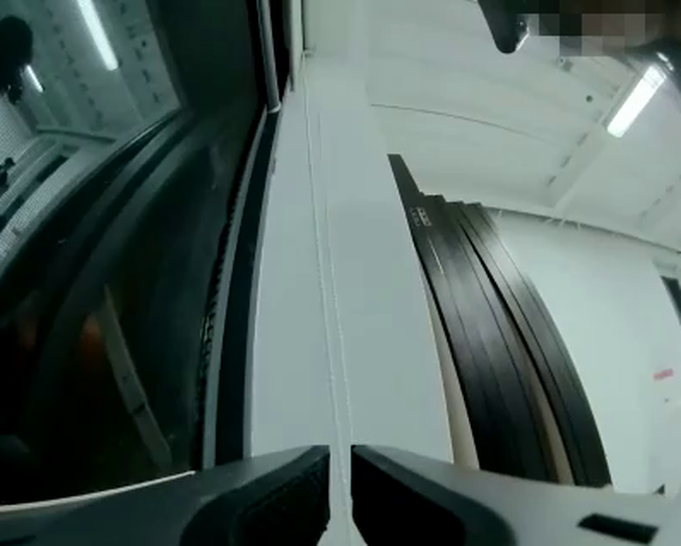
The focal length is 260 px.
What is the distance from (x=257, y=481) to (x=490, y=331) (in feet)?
2.06

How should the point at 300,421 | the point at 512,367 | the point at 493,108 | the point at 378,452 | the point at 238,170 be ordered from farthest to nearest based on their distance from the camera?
the point at 493,108
the point at 512,367
the point at 238,170
the point at 300,421
the point at 378,452

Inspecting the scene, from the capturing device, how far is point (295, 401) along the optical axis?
0.912 ft

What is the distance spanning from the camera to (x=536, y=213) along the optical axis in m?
2.21

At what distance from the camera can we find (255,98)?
0.51 meters

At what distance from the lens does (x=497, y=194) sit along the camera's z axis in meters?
2.22

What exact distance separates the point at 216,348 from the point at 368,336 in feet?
0.63

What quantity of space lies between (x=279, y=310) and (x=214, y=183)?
7.44 inches

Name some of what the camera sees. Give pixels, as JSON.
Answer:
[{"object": "thin white strand", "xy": [329, 298]}]

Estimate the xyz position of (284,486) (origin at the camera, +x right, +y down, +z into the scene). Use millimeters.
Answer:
(-16, 60, 57)

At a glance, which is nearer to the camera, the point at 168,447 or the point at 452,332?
the point at 168,447

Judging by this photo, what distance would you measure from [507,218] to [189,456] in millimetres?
2840

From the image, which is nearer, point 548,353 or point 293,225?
point 293,225

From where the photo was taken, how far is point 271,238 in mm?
410

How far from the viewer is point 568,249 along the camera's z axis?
7.210ft

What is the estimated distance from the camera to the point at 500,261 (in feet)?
2.25

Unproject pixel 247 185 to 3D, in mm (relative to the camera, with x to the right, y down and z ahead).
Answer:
(-152, -147, 412)

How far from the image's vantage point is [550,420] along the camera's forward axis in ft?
1.44
